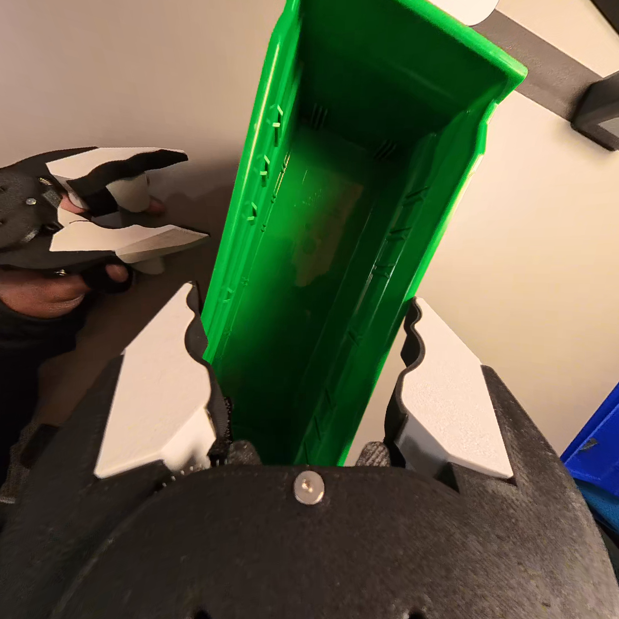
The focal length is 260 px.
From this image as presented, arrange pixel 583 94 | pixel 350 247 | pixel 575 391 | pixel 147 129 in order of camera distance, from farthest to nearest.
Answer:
pixel 575 391
pixel 583 94
pixel 147 129
pixel 350 247

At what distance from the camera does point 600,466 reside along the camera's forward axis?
21.17 inches

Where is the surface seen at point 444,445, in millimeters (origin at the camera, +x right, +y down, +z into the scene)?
(32, 33, 62)

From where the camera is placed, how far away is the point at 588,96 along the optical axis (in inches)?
10.88

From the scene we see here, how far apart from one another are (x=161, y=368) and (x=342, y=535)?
0.066 metres

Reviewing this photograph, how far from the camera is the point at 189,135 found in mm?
262

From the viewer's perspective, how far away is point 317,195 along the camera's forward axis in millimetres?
202

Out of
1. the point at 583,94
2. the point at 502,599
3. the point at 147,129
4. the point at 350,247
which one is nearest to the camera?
the point at 502,599

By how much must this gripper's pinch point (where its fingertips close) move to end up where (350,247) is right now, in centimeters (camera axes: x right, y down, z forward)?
(3.5, -3.6, 6.0)

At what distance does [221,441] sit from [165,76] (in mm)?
330

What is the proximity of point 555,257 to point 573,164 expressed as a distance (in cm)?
10.7

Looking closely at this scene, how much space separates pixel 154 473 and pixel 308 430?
16.0cm

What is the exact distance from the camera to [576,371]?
0.392 meters

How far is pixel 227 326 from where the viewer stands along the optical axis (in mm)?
202

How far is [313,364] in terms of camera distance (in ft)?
0.733

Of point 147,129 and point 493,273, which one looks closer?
point 147,129

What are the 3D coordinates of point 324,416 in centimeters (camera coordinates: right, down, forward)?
(1.1, 7.5, 18.2)

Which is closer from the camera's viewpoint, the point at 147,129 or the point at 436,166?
the point at 436,166

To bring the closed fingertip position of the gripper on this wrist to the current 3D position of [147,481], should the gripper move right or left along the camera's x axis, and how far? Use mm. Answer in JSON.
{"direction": "left", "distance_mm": 33}

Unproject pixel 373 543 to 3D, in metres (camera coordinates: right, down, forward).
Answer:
(0.011, 0.039, 0.044)

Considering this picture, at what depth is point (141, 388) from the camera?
0.242 ft

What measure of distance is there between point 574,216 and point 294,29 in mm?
390

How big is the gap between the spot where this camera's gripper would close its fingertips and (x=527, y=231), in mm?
329

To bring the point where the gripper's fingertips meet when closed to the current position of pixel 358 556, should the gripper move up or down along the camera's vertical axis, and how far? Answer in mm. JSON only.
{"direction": "down", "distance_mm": 55}

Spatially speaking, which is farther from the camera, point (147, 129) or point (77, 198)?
point (147, 129)

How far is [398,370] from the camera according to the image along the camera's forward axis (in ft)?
1.200

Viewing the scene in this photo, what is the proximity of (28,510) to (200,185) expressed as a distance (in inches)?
11.42
